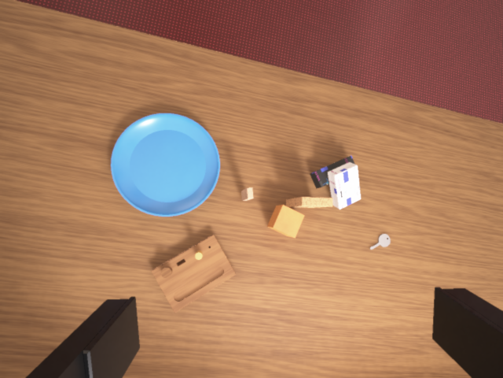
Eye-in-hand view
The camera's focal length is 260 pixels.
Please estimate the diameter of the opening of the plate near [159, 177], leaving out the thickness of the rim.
around 185 mm
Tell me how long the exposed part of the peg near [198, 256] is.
around 26 mm
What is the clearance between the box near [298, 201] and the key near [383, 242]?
around 151 mm
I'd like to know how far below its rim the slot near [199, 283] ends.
around 4 mm
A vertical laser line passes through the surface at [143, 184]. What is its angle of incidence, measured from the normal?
around 0°
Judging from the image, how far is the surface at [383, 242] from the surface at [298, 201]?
around 240 mm
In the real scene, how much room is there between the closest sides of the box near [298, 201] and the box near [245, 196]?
around 81 mm
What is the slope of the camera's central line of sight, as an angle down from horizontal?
around 78°
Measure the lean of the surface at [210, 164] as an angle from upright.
around 59°
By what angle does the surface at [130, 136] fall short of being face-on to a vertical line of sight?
around 36°
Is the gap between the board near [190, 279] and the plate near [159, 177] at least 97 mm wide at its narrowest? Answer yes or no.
no
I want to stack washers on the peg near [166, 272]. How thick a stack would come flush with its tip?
around 12 mm
